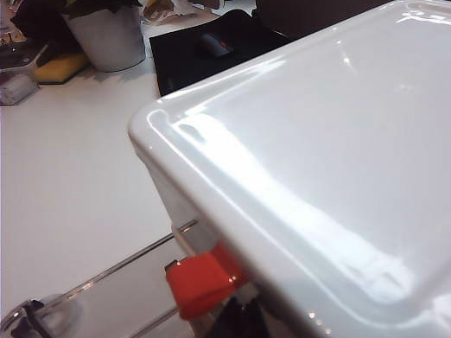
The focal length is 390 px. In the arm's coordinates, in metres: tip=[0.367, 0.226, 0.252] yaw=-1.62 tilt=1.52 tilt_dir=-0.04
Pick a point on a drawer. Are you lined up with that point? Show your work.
Drawer: at (389, 147)
Spot straight below the gripper: (244, 315)
Gap right in the picture ~ 0.041 m
Gap up in the picture ~ 0.041 m
Picture right, in the arm's axes = (cos(yaw), sin(yaw)) = (cos(-1.62), sin(-1.62)) = (-0.049, -0.999)
Picture up, in the arm's axes = (-sin(yaw), cos(yaw)) = (0.999, -0.049)
Move = gap right * picture right + gap up * picture up = 0.041 * (-0.049, -0.999) + 0.041 * (0.999, -0.049) = (0.039, -0.043) m
Goal = tip + move = (0.367, 0.226) + (0.039, -0.043) = (0.406, 0.183) m
Distance to move = sqrt(0.039**2 + (-0.043)**2) = 0.058 m
Lined up (within 0.02 m)? 0.058 >= 0.02, so no
